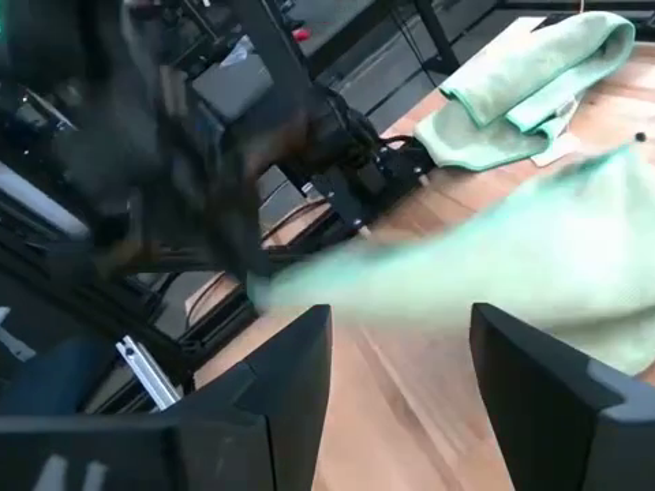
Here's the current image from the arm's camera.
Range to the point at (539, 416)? 7.0cm.
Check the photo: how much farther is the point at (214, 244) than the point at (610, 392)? 21.7cm.
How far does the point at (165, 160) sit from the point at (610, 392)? 23.6cm.
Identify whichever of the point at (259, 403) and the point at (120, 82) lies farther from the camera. The point at (120, 82).
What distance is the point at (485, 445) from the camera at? 32.5cm.
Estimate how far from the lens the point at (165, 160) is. 24.6cm.
